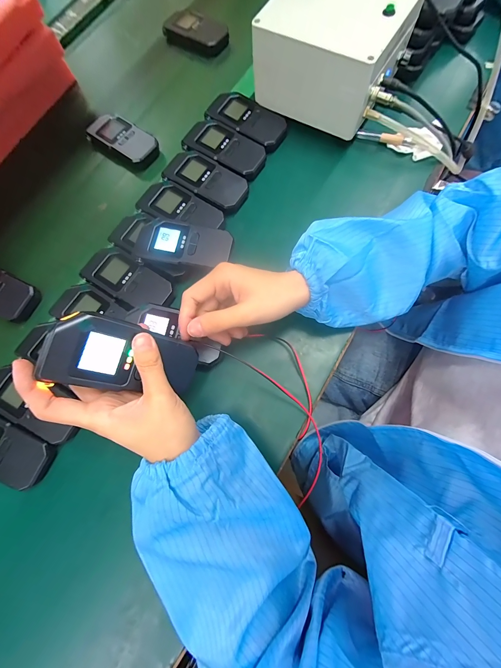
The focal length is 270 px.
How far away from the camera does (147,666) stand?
257 mm

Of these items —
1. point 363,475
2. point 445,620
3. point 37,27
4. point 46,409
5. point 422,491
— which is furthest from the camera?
point 37,27

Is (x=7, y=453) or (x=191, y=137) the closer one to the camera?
(x=7, y=453)

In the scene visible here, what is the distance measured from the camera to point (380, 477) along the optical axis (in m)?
0.262

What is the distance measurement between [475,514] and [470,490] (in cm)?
1.9

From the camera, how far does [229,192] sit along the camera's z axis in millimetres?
372

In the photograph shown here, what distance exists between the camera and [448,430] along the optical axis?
27.6cm

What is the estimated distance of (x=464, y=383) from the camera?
0.282 m

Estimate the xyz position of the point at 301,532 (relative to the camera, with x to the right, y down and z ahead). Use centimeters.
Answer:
(4.7, 18.3, 25.0)

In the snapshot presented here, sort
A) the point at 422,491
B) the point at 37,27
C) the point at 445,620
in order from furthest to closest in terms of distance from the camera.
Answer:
the point at 37,27 → the point at 422,491 → the point at 445,620

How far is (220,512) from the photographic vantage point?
0.691ft

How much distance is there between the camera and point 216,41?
454 millimetres

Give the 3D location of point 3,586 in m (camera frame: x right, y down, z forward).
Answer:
(-0.262, 0.267, 0.289)

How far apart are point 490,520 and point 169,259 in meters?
0.372

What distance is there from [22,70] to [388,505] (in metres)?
0.725

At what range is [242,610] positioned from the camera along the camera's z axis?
217 millimetres

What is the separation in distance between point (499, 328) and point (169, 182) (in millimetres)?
416

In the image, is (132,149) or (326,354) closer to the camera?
(326,354)

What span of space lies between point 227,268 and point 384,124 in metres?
0.320

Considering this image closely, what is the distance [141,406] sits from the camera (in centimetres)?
21.9

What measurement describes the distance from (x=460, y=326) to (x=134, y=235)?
0.407 meters

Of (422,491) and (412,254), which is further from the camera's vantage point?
(412,254)

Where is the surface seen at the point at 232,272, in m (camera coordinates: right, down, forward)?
(-0.018, -0.059, 0.261)
